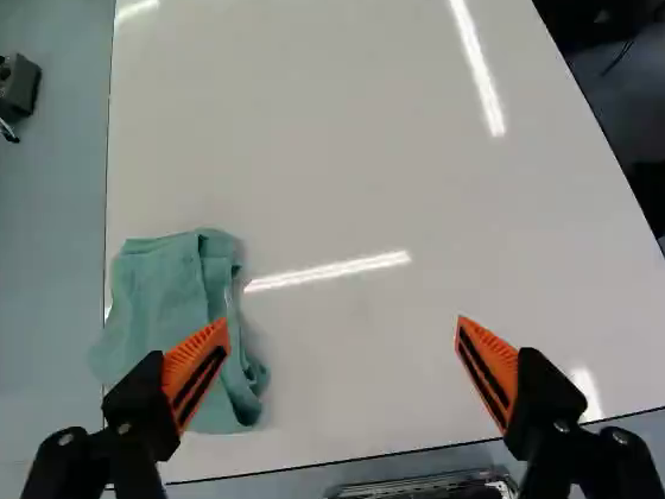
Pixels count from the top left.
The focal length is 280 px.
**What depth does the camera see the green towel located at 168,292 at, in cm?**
29.3 centimetres

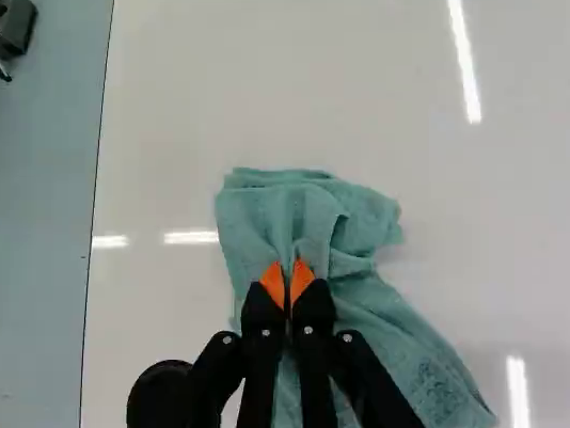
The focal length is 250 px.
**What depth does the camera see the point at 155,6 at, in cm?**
29.2 centimetres

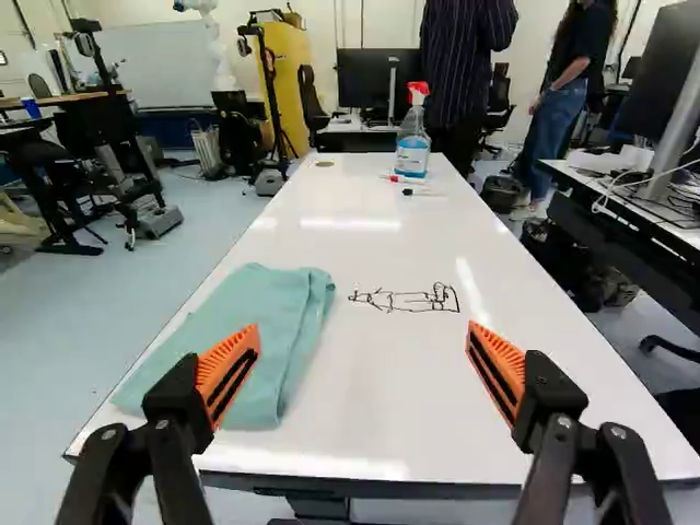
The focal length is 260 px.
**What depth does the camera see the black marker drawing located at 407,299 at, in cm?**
38.4 centimetres

